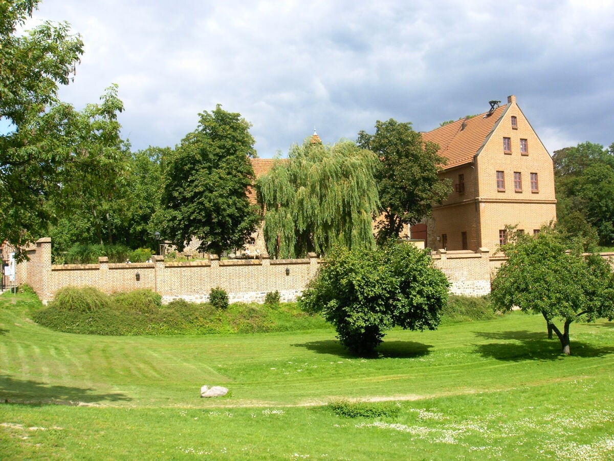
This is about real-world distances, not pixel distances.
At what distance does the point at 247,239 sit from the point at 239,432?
2625 centimetres

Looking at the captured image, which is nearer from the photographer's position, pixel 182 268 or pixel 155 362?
pixel 155 362

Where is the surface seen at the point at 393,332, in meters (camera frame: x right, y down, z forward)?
(4.43, 5.22, 28.02)

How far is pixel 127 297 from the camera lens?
25.7 meters

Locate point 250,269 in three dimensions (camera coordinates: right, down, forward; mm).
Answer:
(-2974, 2050, 28938)

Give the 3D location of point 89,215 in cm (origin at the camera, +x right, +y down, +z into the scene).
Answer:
(-1755, -118, 4406)

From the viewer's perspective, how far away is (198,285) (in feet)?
91.0

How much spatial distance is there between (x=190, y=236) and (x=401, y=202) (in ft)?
46.3

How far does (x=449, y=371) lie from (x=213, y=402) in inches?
356

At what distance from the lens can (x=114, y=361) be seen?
1809cm

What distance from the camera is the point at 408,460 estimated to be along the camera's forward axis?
970cm

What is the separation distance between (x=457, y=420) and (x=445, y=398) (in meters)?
1.84

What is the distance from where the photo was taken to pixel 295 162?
3156 cm

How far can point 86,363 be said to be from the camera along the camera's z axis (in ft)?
57.2

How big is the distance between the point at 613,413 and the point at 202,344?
15008 millimetres

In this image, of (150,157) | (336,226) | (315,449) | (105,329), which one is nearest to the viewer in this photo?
(315,449)

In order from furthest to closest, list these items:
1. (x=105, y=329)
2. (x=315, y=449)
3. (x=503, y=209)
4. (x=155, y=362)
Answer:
(x=503, y=209)
(x=105, y=329)
(x=155, y=362)
(x=315, y=449)

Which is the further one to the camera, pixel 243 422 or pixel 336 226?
pixel 336 226

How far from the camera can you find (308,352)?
21.4 m

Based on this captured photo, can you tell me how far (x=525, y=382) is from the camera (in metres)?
17.0

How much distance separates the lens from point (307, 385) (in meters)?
16.2

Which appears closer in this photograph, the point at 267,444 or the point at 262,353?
the point at 267,444

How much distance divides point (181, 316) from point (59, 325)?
5326 mm
